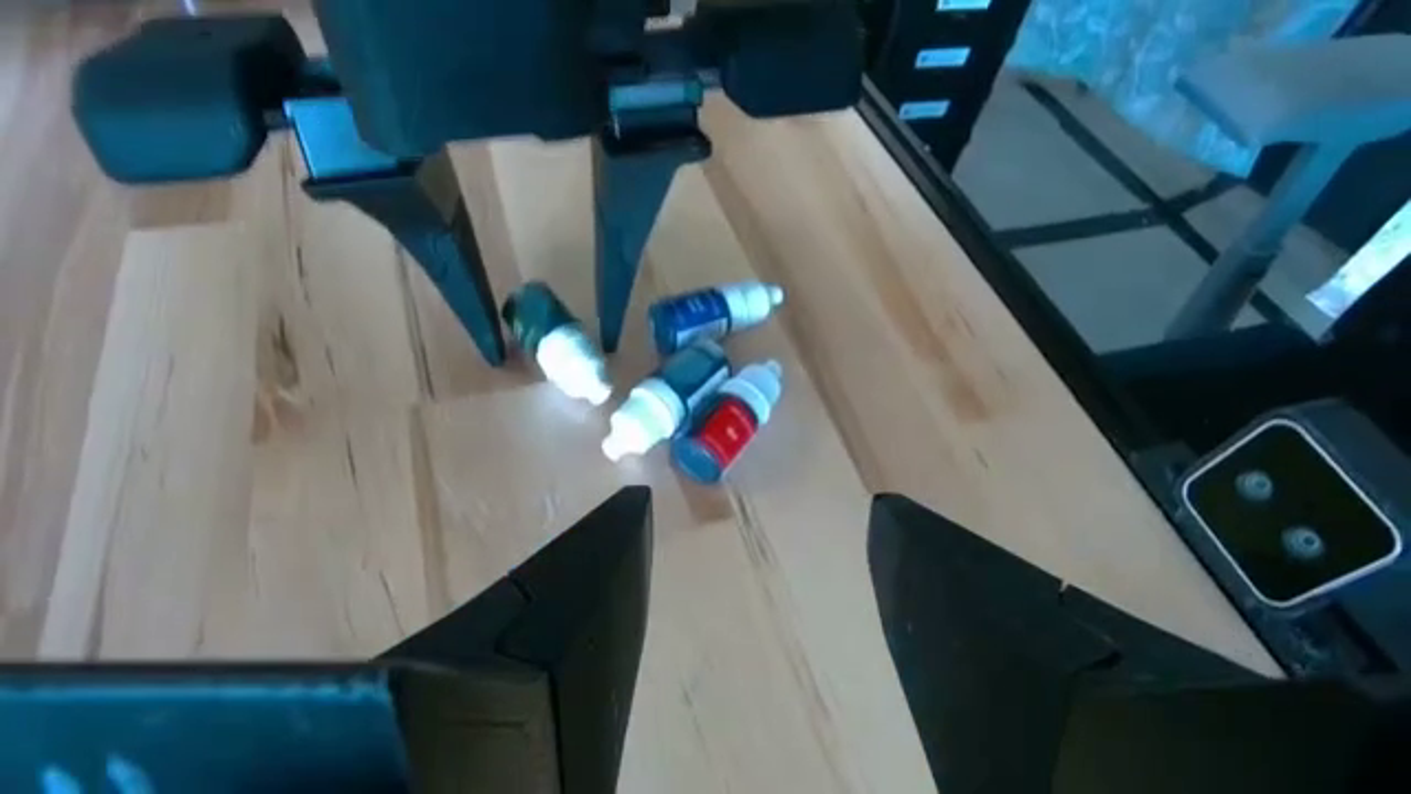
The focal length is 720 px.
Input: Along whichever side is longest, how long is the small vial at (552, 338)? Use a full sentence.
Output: End to end, the small vial at (552, 338) spans about 4.7 cm.
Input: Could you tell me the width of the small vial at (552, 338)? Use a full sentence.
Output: Width-wise, the small vial at (552, 338) comes in at 1.8 cm.
